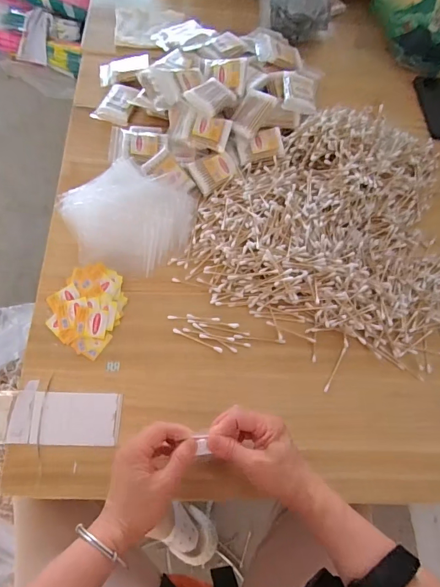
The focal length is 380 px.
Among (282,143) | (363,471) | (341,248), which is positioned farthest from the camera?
(282,143)

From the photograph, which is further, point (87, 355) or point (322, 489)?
point (87, 355)

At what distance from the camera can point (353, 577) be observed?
0.314 metres

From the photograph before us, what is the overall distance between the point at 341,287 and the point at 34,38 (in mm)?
1500

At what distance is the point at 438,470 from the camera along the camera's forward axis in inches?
17.77

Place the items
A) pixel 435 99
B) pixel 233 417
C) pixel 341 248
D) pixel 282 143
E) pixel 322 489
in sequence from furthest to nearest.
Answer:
1. pixel 435 99
2. pixel 282 143
3. pixel 341 248
4. pixel 233 417
5. pixel 322 489

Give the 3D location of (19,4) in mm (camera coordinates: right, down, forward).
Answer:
(-727, -1036, 1439)

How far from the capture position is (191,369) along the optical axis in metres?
0.491

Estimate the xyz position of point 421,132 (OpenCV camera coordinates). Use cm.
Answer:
(35.1, -27.9, 72.9)

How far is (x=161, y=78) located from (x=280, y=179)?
0.823 feet

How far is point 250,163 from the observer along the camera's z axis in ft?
2.075

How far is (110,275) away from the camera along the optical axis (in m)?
0.526

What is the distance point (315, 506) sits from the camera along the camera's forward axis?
1.122ft

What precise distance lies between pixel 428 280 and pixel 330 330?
172 millimetres

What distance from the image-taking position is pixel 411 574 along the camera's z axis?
0.970ft

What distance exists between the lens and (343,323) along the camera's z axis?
1.717 ft

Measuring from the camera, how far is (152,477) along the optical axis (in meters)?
0.343

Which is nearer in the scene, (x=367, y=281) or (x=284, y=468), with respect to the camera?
(x=284, y=468)

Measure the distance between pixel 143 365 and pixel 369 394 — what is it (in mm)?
288

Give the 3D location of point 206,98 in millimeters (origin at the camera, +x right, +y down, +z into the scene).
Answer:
(-23, -304, 635)

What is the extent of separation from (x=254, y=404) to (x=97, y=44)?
0.717 metres

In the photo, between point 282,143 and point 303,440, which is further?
point 282,143

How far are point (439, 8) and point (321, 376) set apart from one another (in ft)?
2.240
